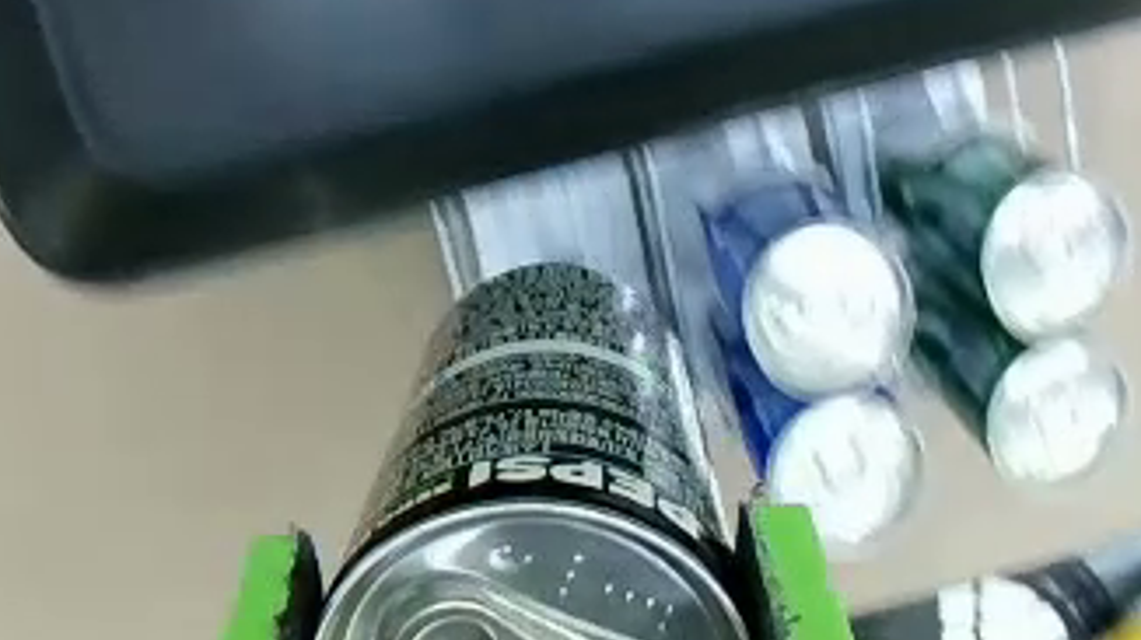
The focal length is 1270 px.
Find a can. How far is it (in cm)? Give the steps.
Location: (820, 299)
Edge pixels: (723, 305), (900, 265)
Size in the image = sqrt((900 - 723)^2 + (305 - 265)^2) = 181 px
True size ≈ 5.5 cm
Depth = focal length * true size / size in the image = 1270 * 5.5 / 181 = 38.6 cm
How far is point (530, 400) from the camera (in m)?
0.164
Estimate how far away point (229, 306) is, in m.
0.520
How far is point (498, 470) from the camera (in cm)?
14.1
